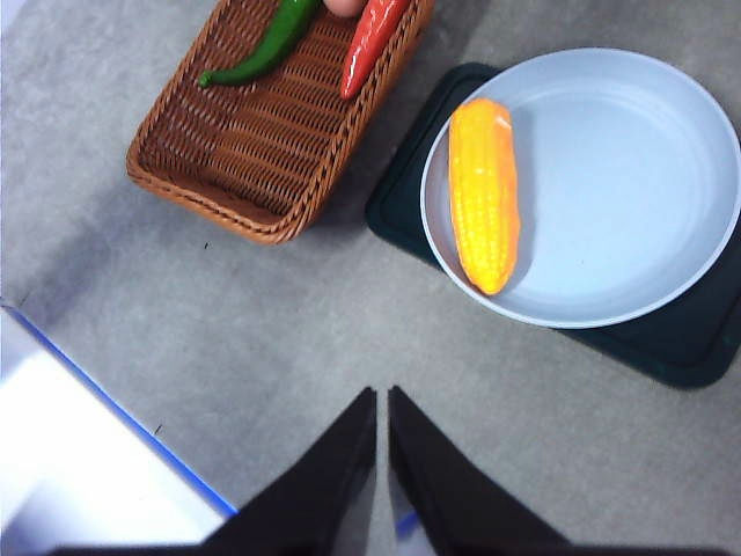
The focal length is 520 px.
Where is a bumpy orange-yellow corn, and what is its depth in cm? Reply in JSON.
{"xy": [482, 168], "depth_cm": 34.6}
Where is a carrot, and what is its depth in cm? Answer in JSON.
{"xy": [364, 43], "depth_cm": 40.8}
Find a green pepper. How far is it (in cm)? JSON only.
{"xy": [296, 20], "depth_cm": 46.4}
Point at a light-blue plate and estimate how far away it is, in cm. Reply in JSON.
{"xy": [629, 153], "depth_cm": 36.1}
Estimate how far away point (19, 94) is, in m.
0.625
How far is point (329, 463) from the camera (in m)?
0.085
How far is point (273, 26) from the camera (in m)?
0.468
